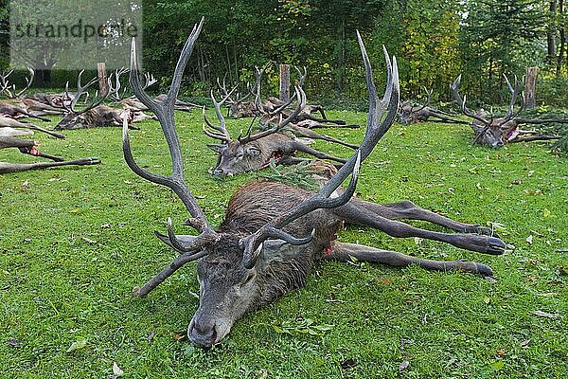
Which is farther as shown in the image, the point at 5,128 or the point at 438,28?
the point at 438,28

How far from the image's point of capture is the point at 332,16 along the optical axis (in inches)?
725

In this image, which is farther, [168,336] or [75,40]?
[75,40]

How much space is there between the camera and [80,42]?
24.6 m

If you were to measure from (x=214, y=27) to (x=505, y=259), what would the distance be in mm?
18036

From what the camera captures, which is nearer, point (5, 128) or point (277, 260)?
point (277, 260)

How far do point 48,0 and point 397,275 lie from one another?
2446 centimetres

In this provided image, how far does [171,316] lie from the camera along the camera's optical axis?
313cm

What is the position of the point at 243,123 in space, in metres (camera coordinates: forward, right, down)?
(12.23, -0.89, -1.46)

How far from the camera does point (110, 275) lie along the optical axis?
3.77m

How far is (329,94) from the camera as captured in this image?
1825cm

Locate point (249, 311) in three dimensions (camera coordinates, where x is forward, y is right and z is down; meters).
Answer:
(3.10, -0.19, 0.68)

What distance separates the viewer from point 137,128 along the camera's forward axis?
12109 millimetres

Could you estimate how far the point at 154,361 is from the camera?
2.72m

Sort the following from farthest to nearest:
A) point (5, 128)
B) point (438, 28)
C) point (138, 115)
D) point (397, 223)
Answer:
1. point (438, 28)
2. point (138, 115)
3. point (5, 128)
4. point (397, 223)

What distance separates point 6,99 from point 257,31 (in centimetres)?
874

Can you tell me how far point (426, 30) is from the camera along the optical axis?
16719 millimetres

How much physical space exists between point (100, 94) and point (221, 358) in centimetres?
1553

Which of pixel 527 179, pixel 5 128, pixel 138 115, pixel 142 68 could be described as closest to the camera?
pixel 527 179

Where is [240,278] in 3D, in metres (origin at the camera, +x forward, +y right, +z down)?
(2.94, -0.23, 0.47)

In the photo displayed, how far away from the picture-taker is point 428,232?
4.04 meters

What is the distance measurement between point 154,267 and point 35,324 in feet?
3.15

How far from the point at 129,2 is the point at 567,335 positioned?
2387cm
